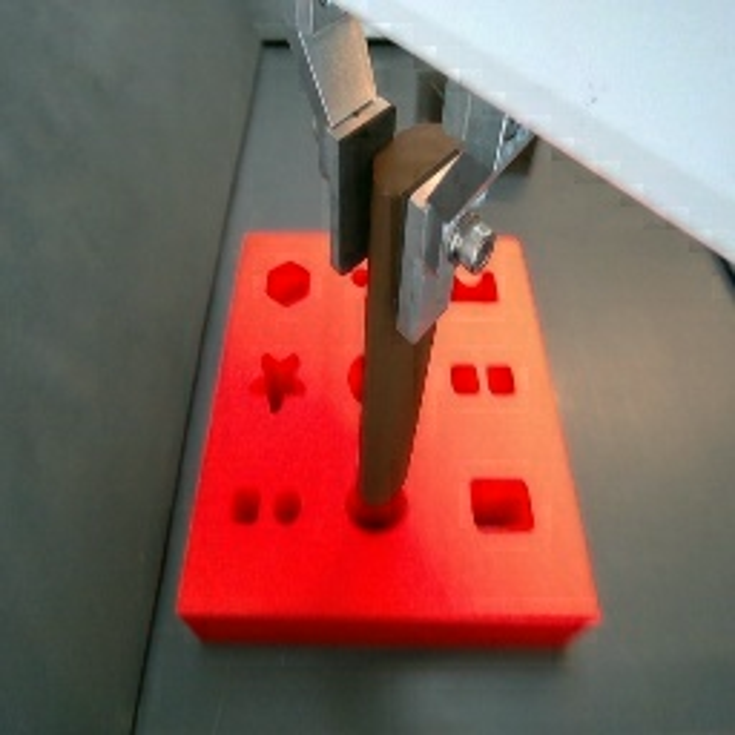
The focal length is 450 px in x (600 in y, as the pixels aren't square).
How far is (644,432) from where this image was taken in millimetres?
348

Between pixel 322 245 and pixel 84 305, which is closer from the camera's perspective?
pixel 84 305

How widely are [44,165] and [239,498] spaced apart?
0.227 meters

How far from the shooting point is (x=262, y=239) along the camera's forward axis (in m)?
0.371

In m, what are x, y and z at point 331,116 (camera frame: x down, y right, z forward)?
(-0.052, -0.007, 0.121)

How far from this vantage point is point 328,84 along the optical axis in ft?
0.386

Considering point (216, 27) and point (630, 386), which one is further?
point (216, 27)

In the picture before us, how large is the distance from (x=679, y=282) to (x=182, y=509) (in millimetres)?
462

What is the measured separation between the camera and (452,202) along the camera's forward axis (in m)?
0.107

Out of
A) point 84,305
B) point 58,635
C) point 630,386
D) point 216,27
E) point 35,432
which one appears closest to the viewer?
point 58,635

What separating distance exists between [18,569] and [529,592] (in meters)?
0.273

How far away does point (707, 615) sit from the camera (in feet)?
0.940

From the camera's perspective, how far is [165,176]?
15.79 inches

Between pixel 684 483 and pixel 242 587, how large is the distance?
12.47 inches

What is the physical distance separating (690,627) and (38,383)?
421 millimetres

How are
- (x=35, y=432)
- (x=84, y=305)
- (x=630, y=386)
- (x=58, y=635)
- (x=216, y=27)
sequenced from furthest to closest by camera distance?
(x=216, y=27), (x=630, y=386), (x=84, y=305), (x=35, y=432), (x=58, y=635)

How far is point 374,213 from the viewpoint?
130 mm

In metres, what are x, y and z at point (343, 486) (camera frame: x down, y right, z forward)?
(0.053, -0.010, 0.273)

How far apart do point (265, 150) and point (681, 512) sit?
472 mm

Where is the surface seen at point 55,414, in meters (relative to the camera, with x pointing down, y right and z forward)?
(0.020, -0.185, 0.271)

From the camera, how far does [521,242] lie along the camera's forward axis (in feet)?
1.466

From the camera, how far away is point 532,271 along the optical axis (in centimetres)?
42.9

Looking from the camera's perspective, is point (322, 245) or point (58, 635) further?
point (322, 245)
